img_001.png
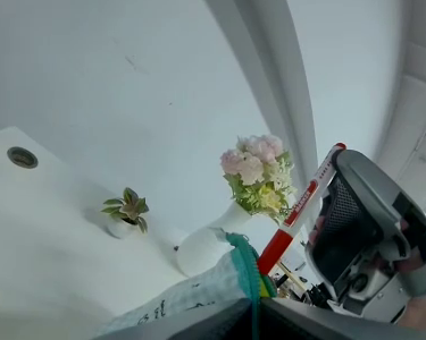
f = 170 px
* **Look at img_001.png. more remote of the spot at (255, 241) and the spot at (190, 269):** The spot at (255, 241)
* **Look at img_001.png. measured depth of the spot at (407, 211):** 0.077 m
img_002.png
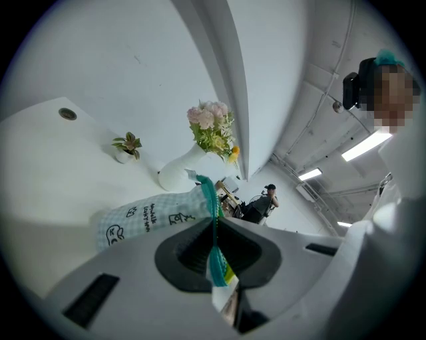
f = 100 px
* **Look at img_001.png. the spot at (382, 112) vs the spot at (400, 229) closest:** The spot at (400, 229)
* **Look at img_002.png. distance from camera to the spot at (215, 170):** 1.636 m
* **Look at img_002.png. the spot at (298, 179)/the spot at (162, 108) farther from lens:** The spot at (298, 179)
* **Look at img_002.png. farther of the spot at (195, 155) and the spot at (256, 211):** The spot at (256, 211)
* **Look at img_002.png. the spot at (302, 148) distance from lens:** 2.486 m
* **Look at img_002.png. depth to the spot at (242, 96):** 0.653 m
